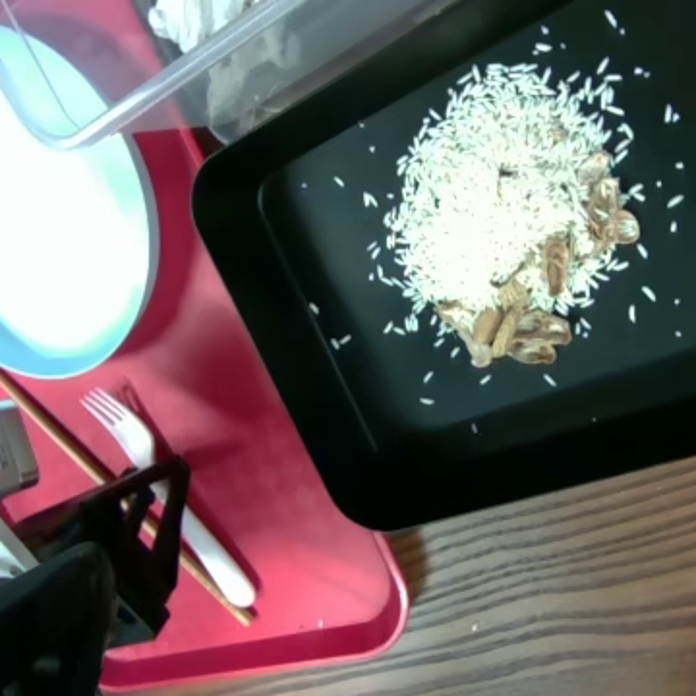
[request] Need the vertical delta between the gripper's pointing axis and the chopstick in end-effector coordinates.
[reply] Down: 0.247 metres
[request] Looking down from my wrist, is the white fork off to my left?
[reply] Yes
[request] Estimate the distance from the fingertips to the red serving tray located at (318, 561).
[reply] Approx. 0.287 metres
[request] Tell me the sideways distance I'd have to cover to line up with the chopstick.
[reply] Left: 0.107 metres
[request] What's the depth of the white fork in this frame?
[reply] Approx. 0.375 metres
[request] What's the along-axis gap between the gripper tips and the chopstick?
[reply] Approx. 0.214 metres
